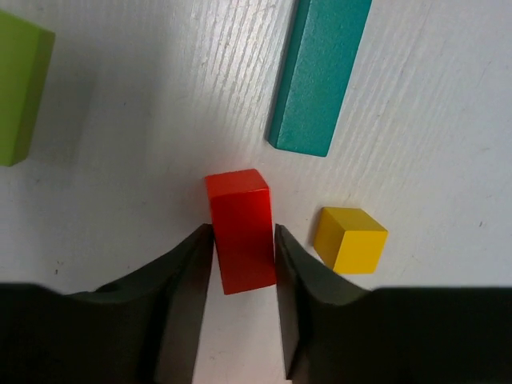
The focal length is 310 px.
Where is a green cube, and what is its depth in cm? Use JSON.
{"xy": [26, 43], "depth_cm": 10.2}
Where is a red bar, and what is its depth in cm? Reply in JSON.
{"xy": [238, 195], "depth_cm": 12.2}
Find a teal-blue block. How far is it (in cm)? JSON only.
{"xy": [326, 31], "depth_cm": 11.8}
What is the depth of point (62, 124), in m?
0.121
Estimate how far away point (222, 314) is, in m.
0.178
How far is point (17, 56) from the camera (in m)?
0.103
